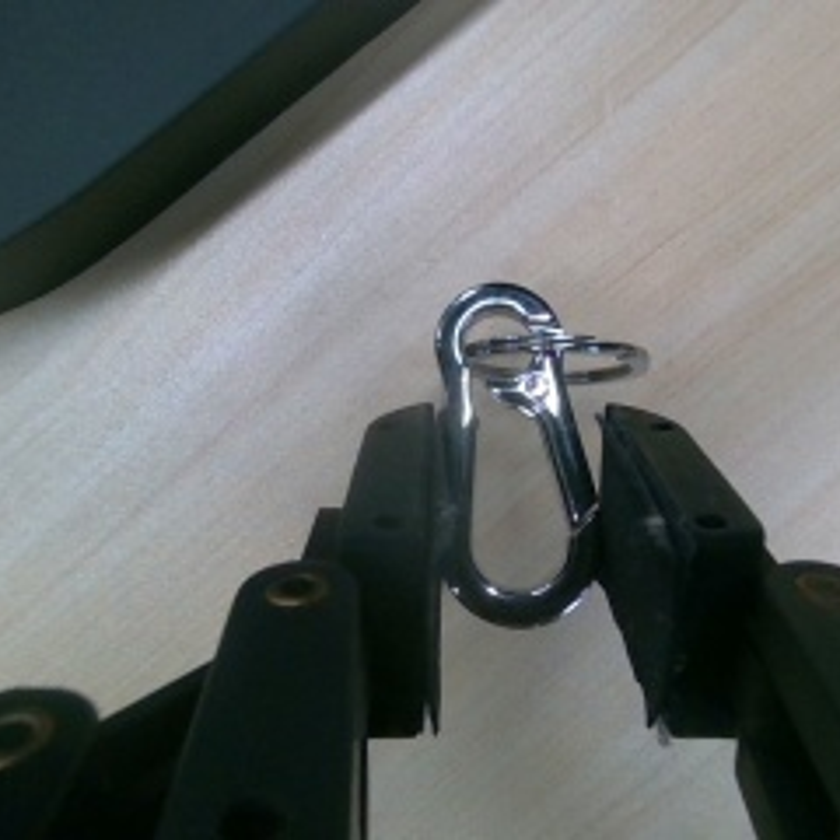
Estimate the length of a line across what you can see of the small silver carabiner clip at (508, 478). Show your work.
Actual span ≈ 4.7 cm
Endpoints: (475, 610), (551, 308)
Span in the image = √((551 - 475)² + (610 - 308)²) = 311 px
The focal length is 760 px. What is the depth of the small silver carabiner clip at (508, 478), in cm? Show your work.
Distance = focal length × actual span / span in the image = 760 × 4.7 / 311 = 11.5 cm
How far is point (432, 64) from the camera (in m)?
0.139
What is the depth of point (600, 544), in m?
0.107
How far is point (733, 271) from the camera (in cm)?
14.7
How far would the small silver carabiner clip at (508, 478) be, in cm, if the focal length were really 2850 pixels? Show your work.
Distance = focal length × actual span / span in the image = 2850 × 4.7 / 311 = 43.1 cm
